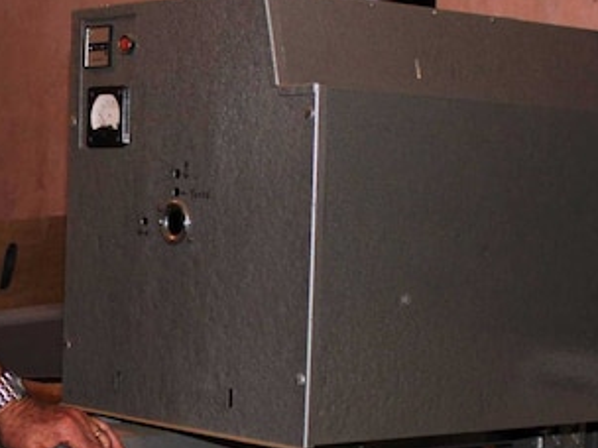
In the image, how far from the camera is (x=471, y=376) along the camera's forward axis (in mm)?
1655

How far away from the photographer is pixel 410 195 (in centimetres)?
155

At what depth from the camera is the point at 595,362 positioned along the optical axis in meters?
1.81

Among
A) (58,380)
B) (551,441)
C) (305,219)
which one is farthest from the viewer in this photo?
(58,380)

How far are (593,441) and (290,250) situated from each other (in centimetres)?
72

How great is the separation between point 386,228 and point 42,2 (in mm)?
2672

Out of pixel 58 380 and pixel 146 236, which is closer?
pixel 146 236

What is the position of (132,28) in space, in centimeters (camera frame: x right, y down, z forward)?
(-17, -21, 162)

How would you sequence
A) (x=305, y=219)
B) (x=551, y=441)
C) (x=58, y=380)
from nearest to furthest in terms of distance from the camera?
(x=305, y=219), (x=551, y=441), (x=58, y=380)

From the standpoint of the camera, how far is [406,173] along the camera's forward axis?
5.07ft

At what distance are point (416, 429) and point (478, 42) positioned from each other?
1.35 ft

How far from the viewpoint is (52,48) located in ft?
13.1

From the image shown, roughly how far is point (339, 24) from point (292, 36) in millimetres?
67

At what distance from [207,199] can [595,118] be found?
49 centimetres

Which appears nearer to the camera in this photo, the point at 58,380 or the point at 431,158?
the point at 431,158

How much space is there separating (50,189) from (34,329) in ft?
4.33

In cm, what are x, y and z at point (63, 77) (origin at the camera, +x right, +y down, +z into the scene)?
(-61, -38, 397)

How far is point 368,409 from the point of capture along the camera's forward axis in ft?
5.04

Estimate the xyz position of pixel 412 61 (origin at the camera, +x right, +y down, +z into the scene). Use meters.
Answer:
(0.11, -0.17, 1.60)

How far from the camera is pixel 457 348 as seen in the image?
163 centimetres

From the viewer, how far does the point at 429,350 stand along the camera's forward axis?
1597mm

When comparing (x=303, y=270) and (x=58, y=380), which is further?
(x=58, y=380)

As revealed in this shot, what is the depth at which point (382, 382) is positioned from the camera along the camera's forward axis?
155cm
